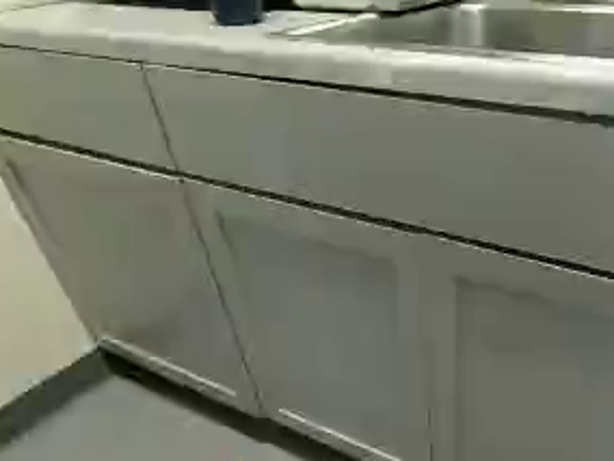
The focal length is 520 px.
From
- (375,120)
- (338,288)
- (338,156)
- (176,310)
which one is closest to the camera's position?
(375,120)

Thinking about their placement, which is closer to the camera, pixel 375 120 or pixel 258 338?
pixel 375 120

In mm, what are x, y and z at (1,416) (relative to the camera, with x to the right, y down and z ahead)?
(-740, 468, 1419)

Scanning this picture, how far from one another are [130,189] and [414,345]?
0.593 metres

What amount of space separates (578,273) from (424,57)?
0.292 metres

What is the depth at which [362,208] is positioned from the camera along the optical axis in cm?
73.6

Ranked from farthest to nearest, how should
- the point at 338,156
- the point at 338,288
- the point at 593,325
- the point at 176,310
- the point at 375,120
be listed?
the point at 176,310, the point at 338,288, the point at 338,156, the point at 375,120, the point at 593,325

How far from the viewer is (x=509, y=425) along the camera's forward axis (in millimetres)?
729

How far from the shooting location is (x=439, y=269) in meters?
0.690

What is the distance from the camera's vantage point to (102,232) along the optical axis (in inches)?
48.59

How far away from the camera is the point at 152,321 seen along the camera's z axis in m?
1.310

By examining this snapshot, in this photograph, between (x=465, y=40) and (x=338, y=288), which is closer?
(x=338, y=288)

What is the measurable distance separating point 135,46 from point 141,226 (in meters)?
0.342

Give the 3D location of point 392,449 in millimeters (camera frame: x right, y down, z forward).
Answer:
(154, 423, 954)

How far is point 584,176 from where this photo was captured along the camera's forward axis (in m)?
0.515

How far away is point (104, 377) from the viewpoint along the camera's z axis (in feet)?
5.181

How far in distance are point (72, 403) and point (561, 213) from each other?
1.396m

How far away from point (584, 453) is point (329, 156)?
0.563m

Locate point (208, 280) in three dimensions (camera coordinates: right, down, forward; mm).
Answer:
(-181, 101, 1066)

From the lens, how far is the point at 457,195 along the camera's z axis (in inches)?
24.75

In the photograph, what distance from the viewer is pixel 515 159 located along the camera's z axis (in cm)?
56.0

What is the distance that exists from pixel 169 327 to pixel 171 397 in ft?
0.919

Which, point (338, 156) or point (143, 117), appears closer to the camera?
point (338, 156)
